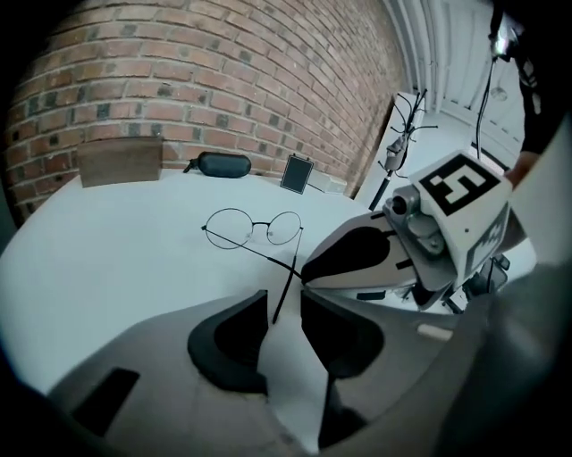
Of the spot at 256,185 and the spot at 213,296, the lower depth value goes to the spot at 213,296.
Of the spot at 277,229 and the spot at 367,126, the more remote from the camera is the spot at 367,126.
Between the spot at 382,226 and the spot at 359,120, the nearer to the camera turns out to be the spot at 382,226.
